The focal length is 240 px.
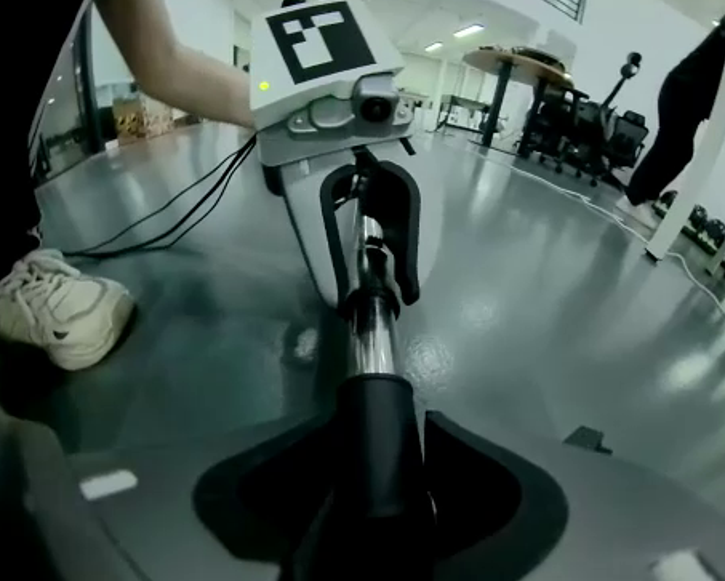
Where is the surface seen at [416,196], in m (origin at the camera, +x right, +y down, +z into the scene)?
(0.037, -0.065, 0.158)

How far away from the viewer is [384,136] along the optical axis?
154 millimetres

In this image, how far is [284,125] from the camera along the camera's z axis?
0.146 metres

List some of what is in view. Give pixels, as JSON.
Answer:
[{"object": "nozzle", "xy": [383, 448]}]

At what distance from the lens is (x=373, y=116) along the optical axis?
5.30 inches

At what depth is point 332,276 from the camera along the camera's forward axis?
0.154m

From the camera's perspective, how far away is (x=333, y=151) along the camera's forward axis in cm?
15.2

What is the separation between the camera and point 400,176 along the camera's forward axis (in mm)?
158

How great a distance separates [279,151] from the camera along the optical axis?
149 millimetres

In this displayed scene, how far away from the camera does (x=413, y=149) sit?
15.8cm
